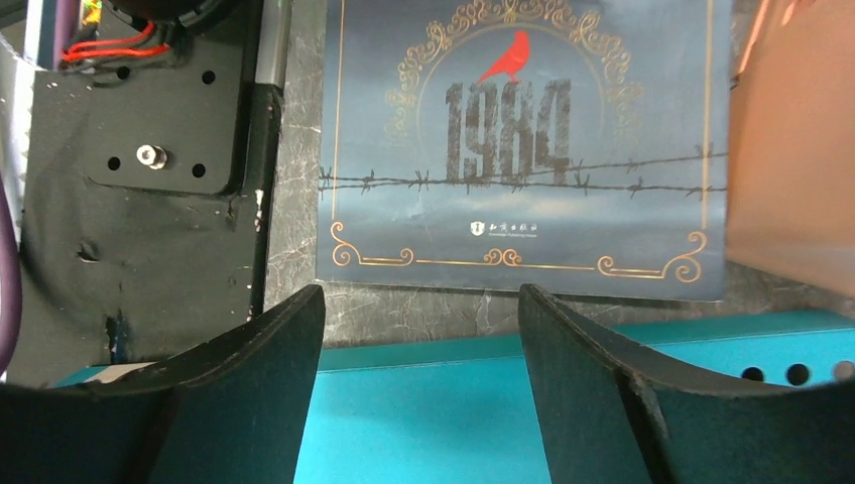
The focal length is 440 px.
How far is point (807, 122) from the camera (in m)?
0.120
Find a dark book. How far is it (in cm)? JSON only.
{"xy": [523, 150], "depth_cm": 15.9}
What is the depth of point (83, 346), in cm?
19.5
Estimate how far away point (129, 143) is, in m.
0.189
